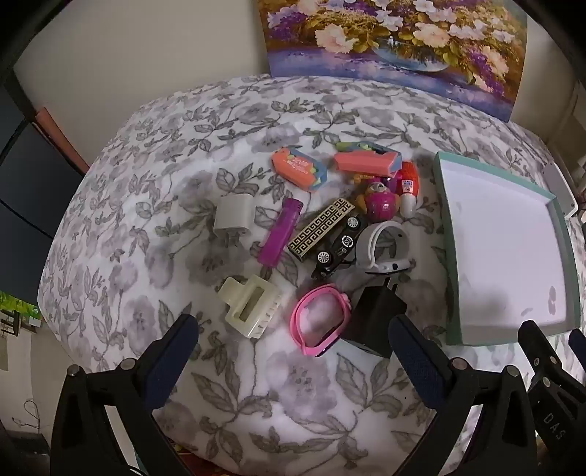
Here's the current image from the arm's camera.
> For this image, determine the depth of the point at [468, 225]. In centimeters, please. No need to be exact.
21cm
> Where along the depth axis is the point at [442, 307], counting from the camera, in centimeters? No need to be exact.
19cm
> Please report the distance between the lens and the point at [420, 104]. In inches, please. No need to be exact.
12in
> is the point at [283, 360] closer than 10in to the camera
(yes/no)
yes
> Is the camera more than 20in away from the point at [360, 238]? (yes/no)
no
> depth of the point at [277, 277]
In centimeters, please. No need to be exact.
22cm
